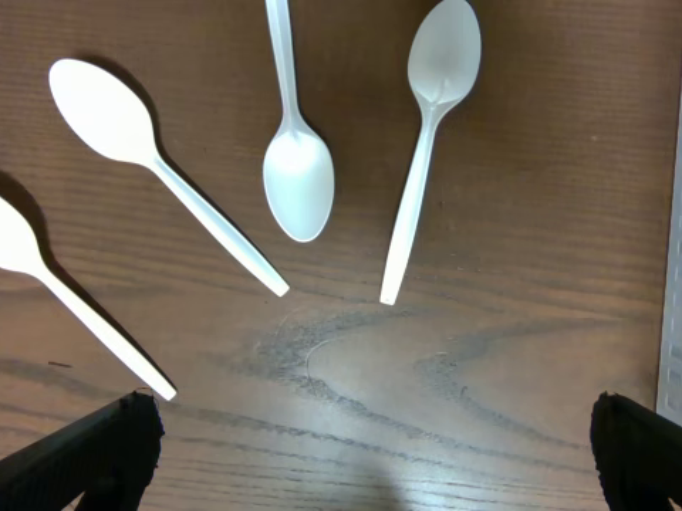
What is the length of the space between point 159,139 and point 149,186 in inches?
1.04

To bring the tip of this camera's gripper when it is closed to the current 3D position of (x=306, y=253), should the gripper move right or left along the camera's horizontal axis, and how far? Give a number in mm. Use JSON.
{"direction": "left", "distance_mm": 24}

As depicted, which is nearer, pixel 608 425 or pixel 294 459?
pixel 608 425

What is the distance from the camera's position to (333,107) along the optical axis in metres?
0.251

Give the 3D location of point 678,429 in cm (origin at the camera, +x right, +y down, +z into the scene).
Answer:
(5.5, 2.8, 7.1)

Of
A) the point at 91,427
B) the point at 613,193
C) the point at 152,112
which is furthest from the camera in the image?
the point at 152,112

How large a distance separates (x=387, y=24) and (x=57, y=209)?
8.28 inches

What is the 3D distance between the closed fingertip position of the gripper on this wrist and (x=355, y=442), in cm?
18.1

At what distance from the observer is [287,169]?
24.8 cm

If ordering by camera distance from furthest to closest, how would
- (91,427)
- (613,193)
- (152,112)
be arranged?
(152,112) → (613,193) → (91,427)

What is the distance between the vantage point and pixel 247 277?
261 millimetres

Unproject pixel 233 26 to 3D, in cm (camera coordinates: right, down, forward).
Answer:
(-5.8, -12.5, 25.4)

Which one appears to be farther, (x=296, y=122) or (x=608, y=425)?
(x=296, y=122)

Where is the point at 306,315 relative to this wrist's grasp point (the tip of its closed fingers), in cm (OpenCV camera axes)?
(-2.4, 0.0, 16.5)

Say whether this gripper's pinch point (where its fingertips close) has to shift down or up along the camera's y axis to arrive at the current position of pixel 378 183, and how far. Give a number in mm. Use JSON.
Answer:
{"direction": "up", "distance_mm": 73}

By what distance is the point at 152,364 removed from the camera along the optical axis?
27.0 centimetres

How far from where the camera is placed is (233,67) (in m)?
0.255

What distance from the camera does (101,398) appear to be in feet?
0.900

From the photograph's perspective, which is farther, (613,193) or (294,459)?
(294,459)

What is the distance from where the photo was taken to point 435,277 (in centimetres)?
25.2

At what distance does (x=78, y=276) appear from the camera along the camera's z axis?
271mm

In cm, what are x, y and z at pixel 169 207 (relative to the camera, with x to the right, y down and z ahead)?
(-9.5, -2.7, 26.3)

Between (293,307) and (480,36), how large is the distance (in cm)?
17.9

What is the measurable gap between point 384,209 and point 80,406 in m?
0.210

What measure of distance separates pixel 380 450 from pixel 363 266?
106mm

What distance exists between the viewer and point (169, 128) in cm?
26.1

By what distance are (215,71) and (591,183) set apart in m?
0.214
